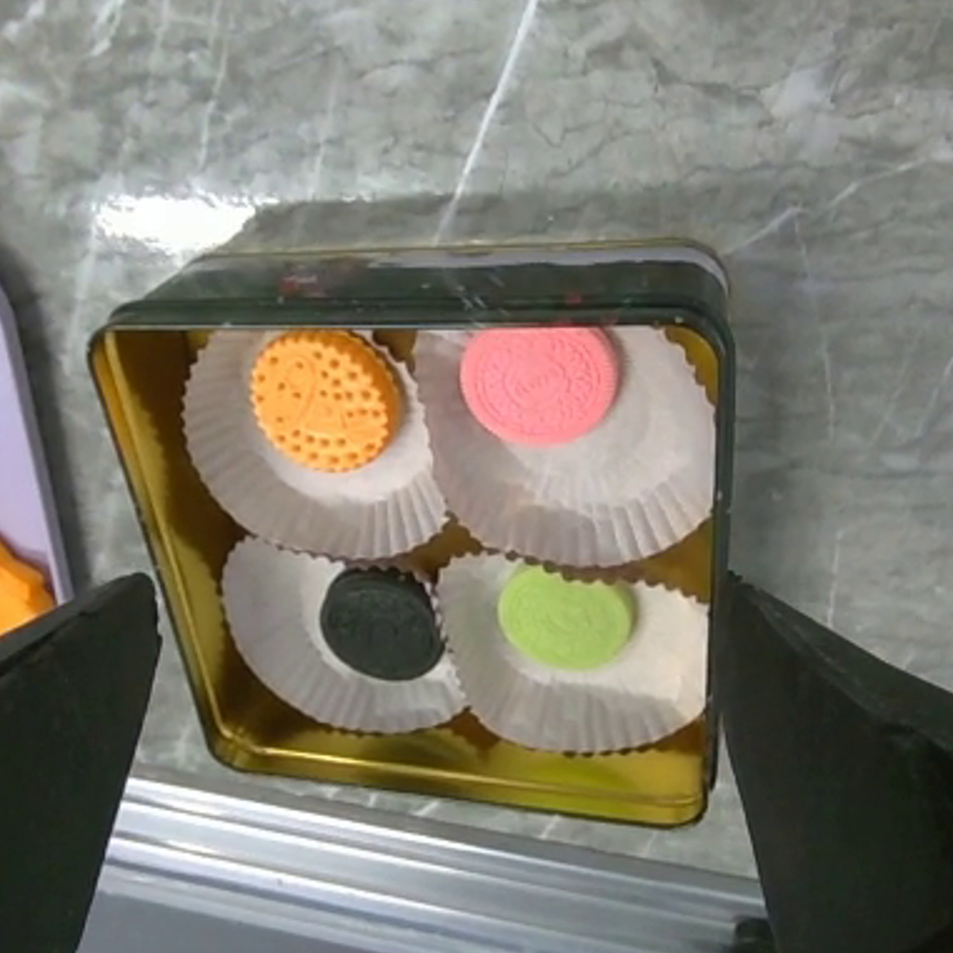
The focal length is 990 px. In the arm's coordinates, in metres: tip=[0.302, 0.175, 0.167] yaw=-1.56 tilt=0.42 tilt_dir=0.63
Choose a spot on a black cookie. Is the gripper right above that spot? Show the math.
Black cookie: at (376, 621)
Where the gripper would land: (590, 272)
Gap right in the picture ≈ -0.064 m
Gap up in the picture ≈ -0.123 m
Picture right, in the arm's axes = (cos(yaw), sin(yaw)) = (cos(-1.56), sin(-1.56)) = (0.011, -1.000)
Picture up, in the arm's axes = (-sin(yaw), cos(yaw)) = (1.000, 0.011)
Move = gap right × picture right + gap up × picture up = -0.064 × (0.011, -1.000) + (-0.123) × (1.000, 0.011) = (-0.124, 0.063) m
Target = tip + move = (0.302, 0.175) + (-0.124, 0.063) = (0.178, 0.238) m
Length of the move = √((-0.124)² + 0.063²) = 0.139 m
Lined up (within 0.02 m)? 0.139 ≥ 0.02, so no
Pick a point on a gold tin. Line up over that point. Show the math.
Gold tin: at (391, 293)
Where the gripper would land: (590, 272)
Gap right in the picture ≈ -0.046 m
Gap up in the picture ≈ 0.003 m
Picture right, in the arm's axes = (cos(yaw), sin(yaw)) = (cos(-1.56), sin(-1.56)) = (0.011, -1.000)
Picture up, in the arm's axes = (-sin(yaw), cos(yaw)) = (1.000, 0.011)
Move = gap right × picture right + gap up × picture up = -0.046 × (0.011, -1.000) + 0.003 × (1.000, 0.011) = (0.002, 0.046) m
Target = tip + move = (0.302, 0.175) + (0.002, 0.046) = (0.304, 0.221) m
Length of the move = √(0.002² + 0.046²) = 0.046 m
Lined up before moving (within 0.02 m)? 0.046 ≥ 0.02, so no
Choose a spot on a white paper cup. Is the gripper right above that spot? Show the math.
White paper cup: at (641, 696)
Where the gripper would land: (590, 272)
Gap right in the picture ≈ 0.026 m
Gap up in the picture ≈ -0.146 m
Picture right, in the arm's axes = (cos(yaw), sin(yaw)) = (cos(-1.56), sin(-1.56)) = (0.011, -1.000)
Picture up, in the arm's axes = (-sin(yaw), cos(yaw)) = (1.000, 0.011)
Move = gap right × picture right + gap up × picture up = 0.026 × (0.011, -1.000) + (-0.146) × (1.000, 0.011) = (-0.146, -0.028) m
Target = tip + move = (0.302, 0.175) + (-0.146, -0.028) = (0.156, 0.147) m
Length of the move = √((-0.146)² + (-0.028)²) = 0.149 m
Lined up (within 0.02 m)? 0.149 ≥ 0.02, so no
